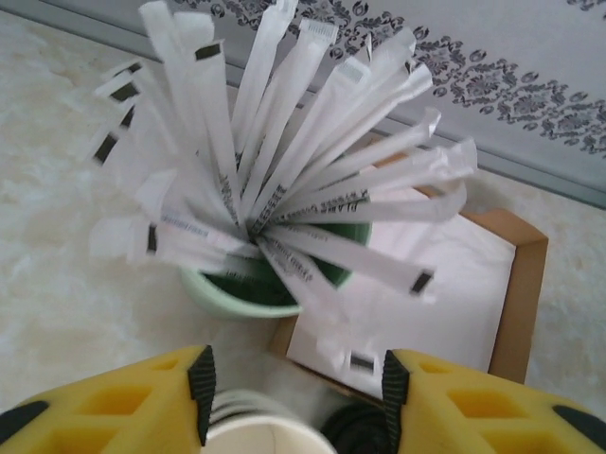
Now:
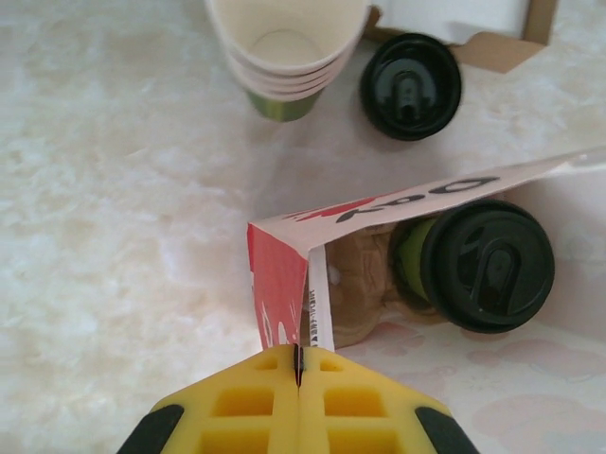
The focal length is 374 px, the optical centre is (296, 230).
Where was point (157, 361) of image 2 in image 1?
out of view
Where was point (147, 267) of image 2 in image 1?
out of view
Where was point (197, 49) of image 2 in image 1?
[136, 362]
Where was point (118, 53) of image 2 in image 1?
[35, 350]
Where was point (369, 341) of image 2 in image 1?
out of view
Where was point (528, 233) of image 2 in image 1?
out of view
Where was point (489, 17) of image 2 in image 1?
hidden
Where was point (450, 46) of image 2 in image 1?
hidden
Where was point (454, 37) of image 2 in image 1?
hidden
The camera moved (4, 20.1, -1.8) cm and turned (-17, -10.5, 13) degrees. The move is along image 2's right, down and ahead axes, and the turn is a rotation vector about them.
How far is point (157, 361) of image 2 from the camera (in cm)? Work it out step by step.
In image 1: out of view, so can't triangulate
Estimated depth ≈ 34.5 cm
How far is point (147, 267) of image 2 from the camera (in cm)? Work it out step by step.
In image 1: out of view, so can't triangulate
Estimated depth ≈ 34.4 cm
